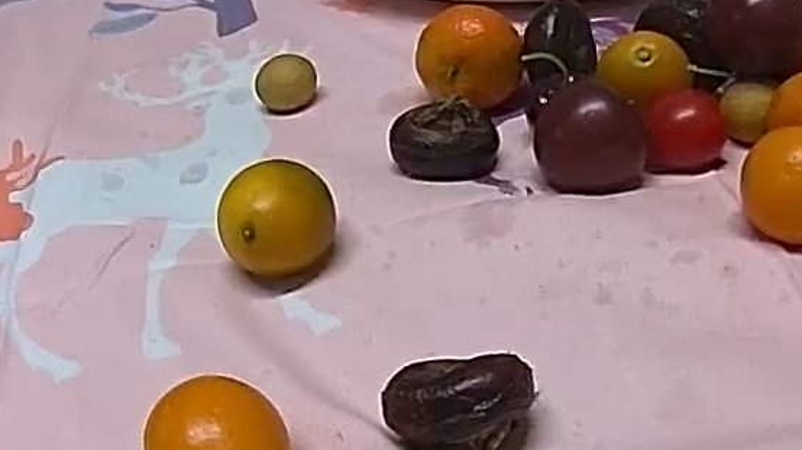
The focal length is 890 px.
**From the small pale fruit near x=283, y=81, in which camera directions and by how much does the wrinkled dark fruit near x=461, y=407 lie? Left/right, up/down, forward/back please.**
right: 0.077 m, down: 0.125 m, back: 0.154 m

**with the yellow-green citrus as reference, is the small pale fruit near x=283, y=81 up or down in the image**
up

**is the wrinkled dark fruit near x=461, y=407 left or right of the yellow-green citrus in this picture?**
right

